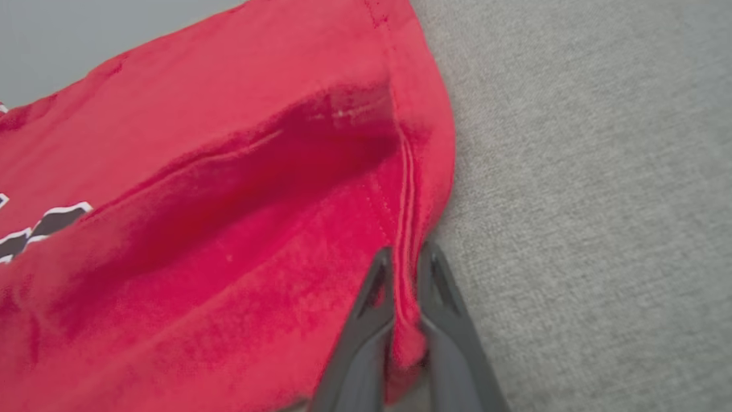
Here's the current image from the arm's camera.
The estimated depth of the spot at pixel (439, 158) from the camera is 112 millimeters.
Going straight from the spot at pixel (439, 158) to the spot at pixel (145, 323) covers 102 millimeters.
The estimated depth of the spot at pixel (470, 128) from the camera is 121 millimeters.
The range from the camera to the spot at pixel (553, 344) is 81 millimeters.
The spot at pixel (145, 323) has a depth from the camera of 126 millimeters.
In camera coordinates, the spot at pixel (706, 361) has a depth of 69 millimeters.
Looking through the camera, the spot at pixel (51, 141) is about 222 millimeters away.
